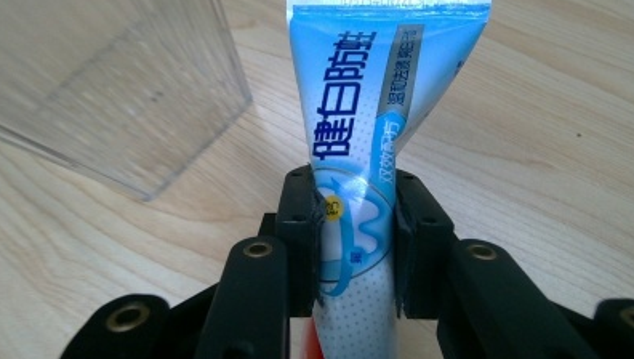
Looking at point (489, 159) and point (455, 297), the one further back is point (489, 159).
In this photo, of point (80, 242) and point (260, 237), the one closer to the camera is point (260, 237).
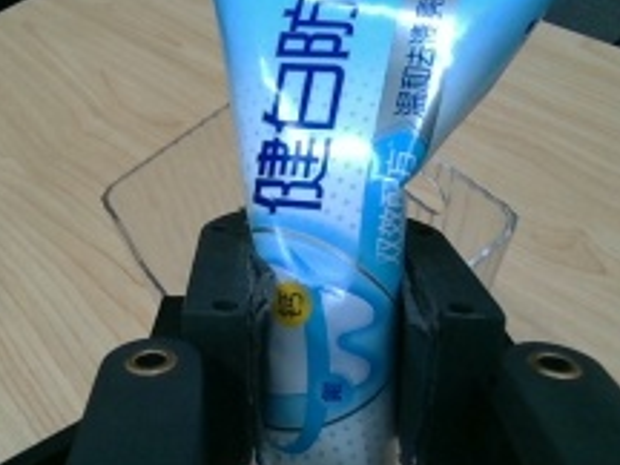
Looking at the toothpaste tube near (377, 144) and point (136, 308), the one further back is point (136, 308).
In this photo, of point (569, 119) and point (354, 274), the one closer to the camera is point (354, 274).
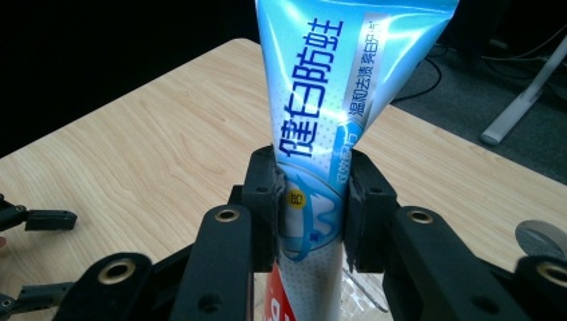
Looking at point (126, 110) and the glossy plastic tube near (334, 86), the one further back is point (126, 110).
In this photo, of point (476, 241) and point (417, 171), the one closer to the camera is point (476, 241).
